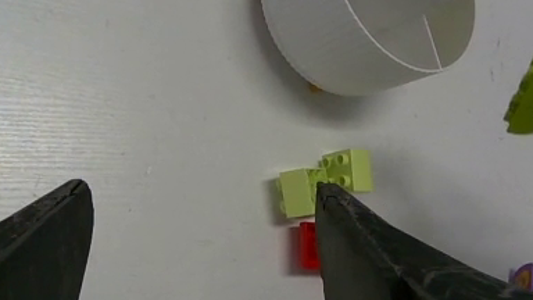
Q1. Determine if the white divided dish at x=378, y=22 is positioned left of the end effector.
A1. Nope.

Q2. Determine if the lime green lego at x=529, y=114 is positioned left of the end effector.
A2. Nope.

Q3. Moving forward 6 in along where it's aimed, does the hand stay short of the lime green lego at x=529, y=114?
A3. Nope.

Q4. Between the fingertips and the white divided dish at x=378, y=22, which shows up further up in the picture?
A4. The white divided dish at x=378, y=22.

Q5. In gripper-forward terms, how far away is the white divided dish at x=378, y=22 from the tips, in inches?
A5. 8.7 in.

